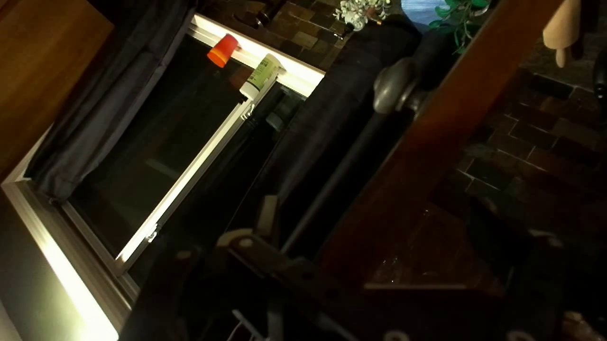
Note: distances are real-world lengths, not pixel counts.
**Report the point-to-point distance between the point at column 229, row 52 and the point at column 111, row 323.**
1.04 metres.

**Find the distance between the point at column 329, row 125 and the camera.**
1.03 metres.

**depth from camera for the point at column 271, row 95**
1.43 metres.

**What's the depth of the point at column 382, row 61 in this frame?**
1.01 metres.

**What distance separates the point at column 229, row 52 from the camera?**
1.40 metres.

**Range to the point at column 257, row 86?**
1.28 metres.

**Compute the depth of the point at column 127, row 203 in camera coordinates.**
1.44 metres.

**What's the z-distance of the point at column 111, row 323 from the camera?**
1.07 metres.

